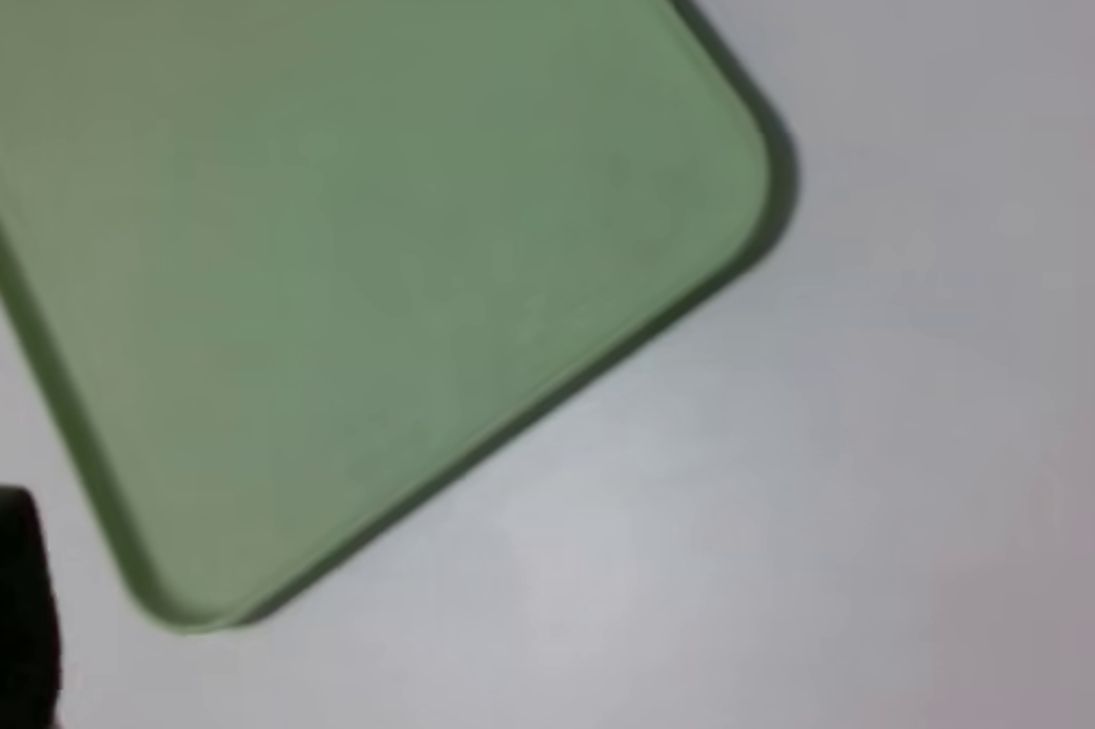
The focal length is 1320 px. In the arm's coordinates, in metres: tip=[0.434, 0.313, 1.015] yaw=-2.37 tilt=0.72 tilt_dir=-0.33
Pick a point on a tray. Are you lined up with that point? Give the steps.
Tray: pixel (321, 131)
Going straight down, the gripper lands at: (918, 552)
Gap right in the image ~ -0.194 m
Gap up in the image ~ 0.147 m
Image right, in the arm's axes = (cos(yaw), sin(yaw)) = (cos(-2.37), sin(-2.37)) = (-0.717, -0.697)
Image up, in the arm's axes = (-sin(yaw), cos(yaw)) = (0.697, -0.717)
Move = gap right * image right + gap up * image up = -0.194 * (-0.717, -0.697) + 0.147 * (0.697, -0.717) = (0.242, 0.030) m
Target = tip + move = (0.434, 0.313) + (0.242, 0.030) = (0.676, 0.343) m
Distance to move = sqrt(0.242**2 + 0.030**2) = 0.244 m
Lined up (within 0.02 m)? 0.244 >= 0.02, so no
